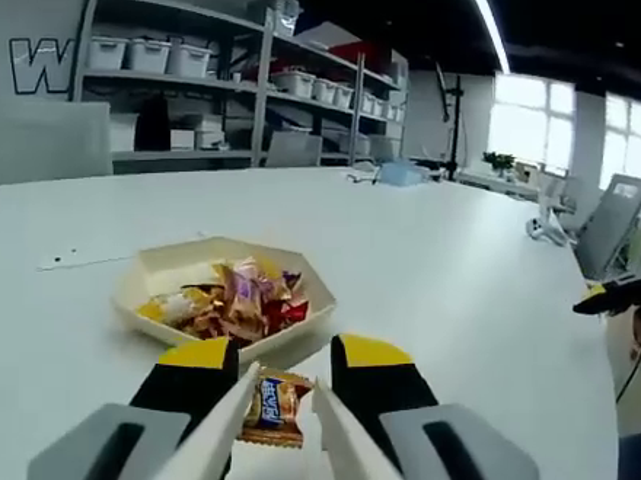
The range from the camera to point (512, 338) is 28.6 cm.
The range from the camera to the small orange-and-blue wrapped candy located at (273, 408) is 10.4 cm.
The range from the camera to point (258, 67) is 239.8 cm.
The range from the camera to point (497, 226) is 77.9 cm.
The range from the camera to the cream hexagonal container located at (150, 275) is 30.1 cm.
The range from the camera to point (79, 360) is 17.2 cm.
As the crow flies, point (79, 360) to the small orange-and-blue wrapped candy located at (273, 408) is 18.3 cm.
